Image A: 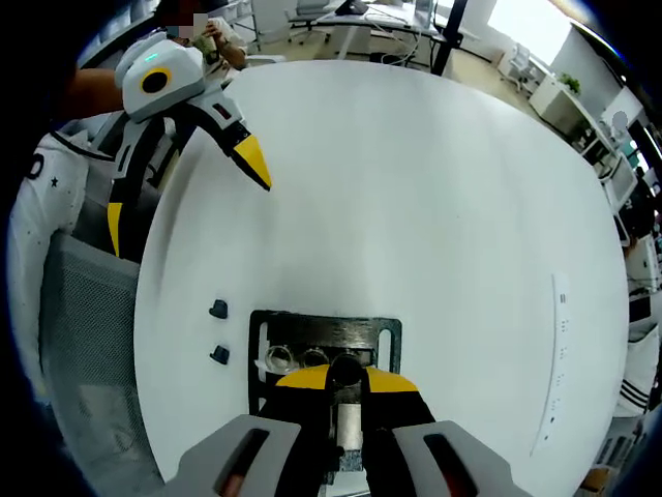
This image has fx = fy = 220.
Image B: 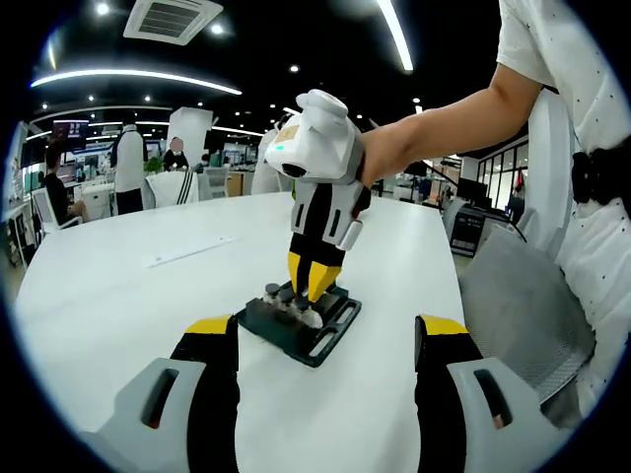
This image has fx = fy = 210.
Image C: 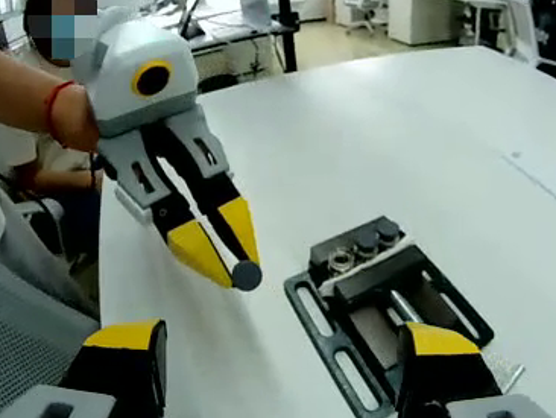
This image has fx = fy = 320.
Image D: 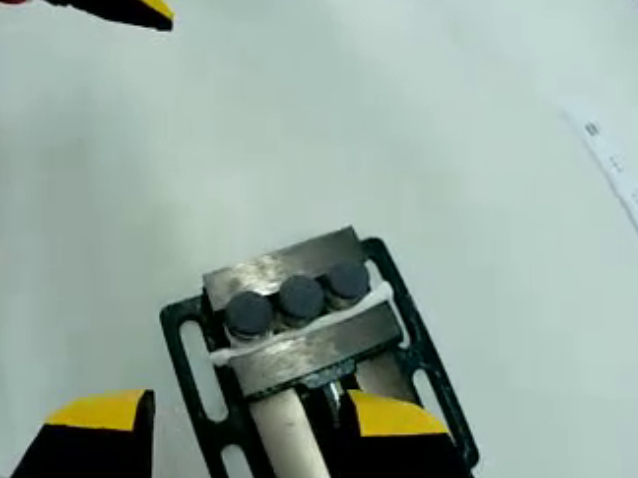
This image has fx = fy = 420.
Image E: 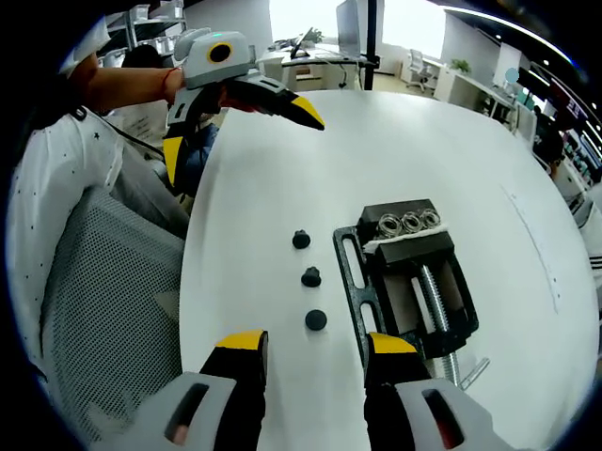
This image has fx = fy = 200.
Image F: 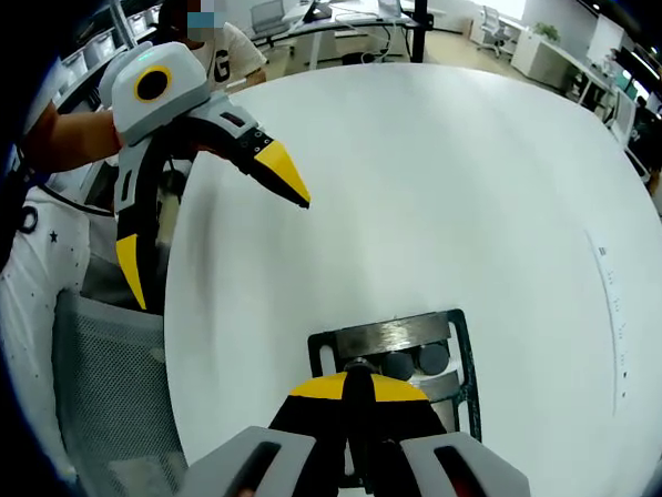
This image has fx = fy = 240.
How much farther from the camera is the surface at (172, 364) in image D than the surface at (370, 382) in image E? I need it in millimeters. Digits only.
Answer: 143
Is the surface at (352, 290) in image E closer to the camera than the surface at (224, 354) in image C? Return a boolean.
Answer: True
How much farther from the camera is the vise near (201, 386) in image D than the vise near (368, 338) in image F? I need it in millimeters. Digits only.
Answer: 58
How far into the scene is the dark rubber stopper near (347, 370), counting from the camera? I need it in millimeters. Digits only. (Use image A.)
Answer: 104
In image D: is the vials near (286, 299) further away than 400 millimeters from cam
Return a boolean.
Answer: False
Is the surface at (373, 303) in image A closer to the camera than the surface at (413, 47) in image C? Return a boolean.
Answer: True
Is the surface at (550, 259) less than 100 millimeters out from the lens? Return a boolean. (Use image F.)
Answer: False
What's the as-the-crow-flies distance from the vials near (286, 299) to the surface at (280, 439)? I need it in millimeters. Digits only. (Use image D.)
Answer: 66
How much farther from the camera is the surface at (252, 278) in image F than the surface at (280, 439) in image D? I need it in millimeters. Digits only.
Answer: 52
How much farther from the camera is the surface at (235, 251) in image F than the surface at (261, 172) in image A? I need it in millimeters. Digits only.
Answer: 86
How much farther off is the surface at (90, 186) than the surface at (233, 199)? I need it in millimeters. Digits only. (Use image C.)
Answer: 599
